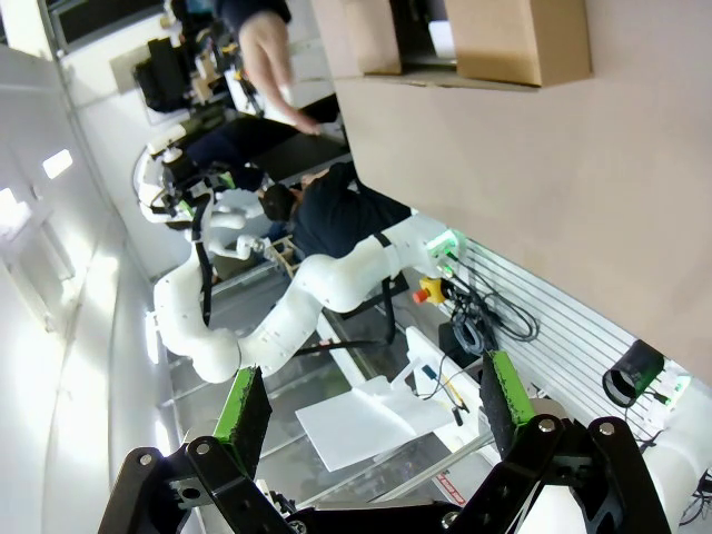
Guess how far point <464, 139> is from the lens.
The depth is 612 millimetres.

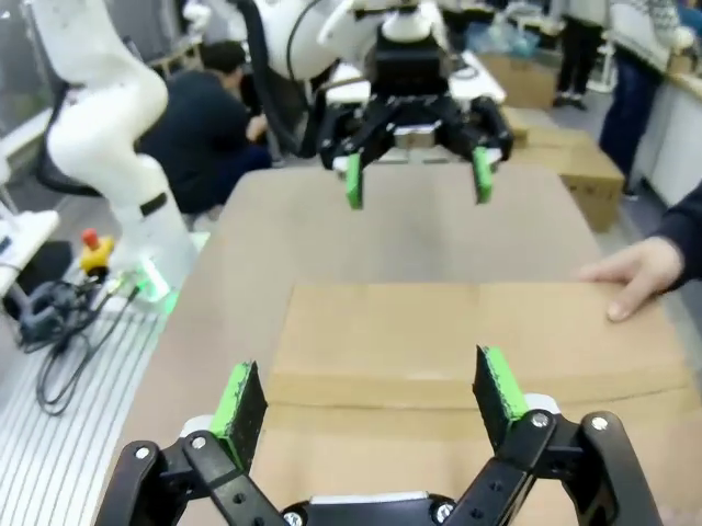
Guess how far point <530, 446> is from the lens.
The depth is 83 millimetres.

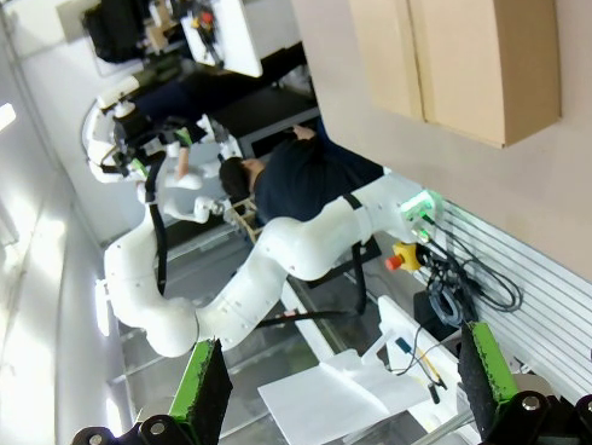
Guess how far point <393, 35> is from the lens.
The depth is 482 millimetres.

